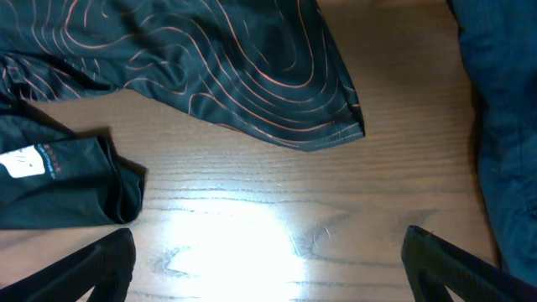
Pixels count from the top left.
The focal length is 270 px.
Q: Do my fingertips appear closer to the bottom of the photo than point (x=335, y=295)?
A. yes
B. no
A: B
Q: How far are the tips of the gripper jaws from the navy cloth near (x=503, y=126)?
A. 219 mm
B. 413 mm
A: A
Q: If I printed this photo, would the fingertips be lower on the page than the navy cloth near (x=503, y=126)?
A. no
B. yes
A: B
